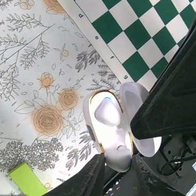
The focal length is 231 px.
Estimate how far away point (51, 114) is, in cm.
32.1
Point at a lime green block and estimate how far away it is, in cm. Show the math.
Location: (27, 181)
Edges: (19, 188), (36, 176)
Apparent span = √((36 - 19)² + (188 - 176)²) = 21 px
True span ≈ 2.6 cm
Depth = focal length · true span / apparent span = 231 · 2.6 / 21 = 28.6 cm
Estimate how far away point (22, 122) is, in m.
0.30
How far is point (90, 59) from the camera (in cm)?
34.1
